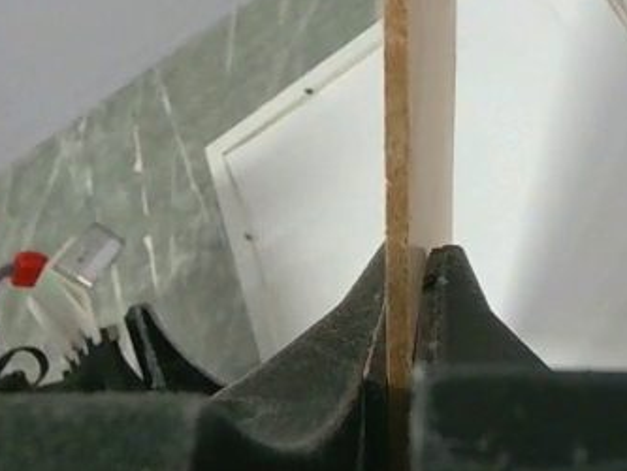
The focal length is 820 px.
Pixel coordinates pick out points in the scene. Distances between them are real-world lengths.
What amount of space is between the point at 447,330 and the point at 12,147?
78.7 centimetres

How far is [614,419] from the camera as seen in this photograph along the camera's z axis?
3.2 cm

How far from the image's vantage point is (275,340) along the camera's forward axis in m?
0.583

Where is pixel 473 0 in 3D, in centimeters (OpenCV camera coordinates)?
(11.3, -16.6, 55.9)

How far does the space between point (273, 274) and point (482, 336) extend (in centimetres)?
50.7

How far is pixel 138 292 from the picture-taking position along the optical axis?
0.679 metres

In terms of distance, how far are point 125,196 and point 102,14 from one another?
152mm

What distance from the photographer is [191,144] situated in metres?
0.691

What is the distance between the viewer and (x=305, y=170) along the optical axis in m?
0.609

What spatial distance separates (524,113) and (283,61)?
0.224m

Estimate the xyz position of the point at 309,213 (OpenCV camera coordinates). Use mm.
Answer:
(-1, -16, 597)

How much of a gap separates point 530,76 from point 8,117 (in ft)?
1.614

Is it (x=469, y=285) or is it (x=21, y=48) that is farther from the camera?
(x=21, y=48)

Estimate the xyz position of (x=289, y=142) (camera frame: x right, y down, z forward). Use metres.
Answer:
(-0.017, -0.071, 0.627)

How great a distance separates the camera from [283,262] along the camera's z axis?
59.9 cm

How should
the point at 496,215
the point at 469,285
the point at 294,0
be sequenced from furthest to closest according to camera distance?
the point at 294,0
the point at 496,215
the point at 469,285

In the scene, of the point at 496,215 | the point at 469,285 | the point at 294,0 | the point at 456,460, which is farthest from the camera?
the point at 294,0

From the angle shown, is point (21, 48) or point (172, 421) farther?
point (21, 48)

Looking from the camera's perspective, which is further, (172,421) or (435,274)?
(435,274)

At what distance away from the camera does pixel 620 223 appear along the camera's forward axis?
1.490 ft

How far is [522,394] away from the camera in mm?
34

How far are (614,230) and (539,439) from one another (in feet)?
1.493

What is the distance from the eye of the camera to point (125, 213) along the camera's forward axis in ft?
2.350
